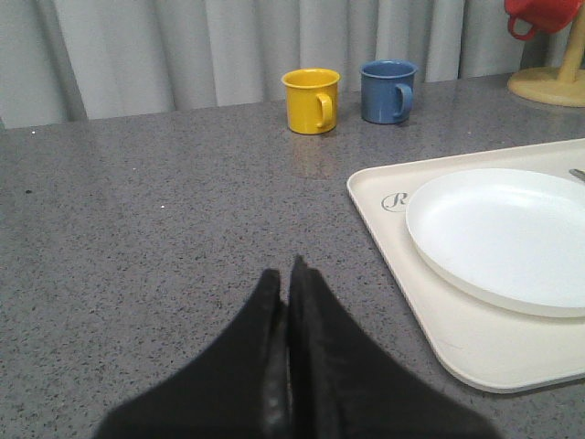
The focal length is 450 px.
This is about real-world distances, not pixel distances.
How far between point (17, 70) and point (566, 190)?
69.0 centimetres

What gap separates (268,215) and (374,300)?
5.74 inches

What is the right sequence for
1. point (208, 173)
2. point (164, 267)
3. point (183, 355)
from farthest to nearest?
1. point (208, 173)
2. point (164, 267)
3. point (183, 355)

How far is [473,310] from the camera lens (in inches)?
12.50

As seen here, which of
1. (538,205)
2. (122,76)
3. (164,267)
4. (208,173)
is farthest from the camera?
(122,76)

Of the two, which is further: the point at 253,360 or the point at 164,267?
the point at 164,267

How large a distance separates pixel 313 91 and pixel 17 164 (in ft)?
1.243

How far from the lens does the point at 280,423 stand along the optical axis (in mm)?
65

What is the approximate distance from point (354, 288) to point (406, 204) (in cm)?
12.8

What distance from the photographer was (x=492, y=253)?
36.5cm

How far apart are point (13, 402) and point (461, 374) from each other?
0.272 meters

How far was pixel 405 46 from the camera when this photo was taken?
0.709 metres

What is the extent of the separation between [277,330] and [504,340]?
25.6cm

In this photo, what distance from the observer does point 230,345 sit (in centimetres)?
7.7

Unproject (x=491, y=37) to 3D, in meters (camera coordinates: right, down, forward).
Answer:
(0.315, -0.258, 0.720)

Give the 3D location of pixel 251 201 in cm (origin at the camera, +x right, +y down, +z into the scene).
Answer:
(-4.3, 0.2, 45.9)

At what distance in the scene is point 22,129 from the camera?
2.169 ft

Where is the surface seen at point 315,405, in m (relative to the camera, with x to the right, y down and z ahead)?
(0.004, 0.033, 0.072)

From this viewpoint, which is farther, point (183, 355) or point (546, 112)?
point (546, 112)

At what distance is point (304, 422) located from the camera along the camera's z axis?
0.080 meters

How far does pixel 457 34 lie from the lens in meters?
0.708

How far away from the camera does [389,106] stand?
1.940 feet
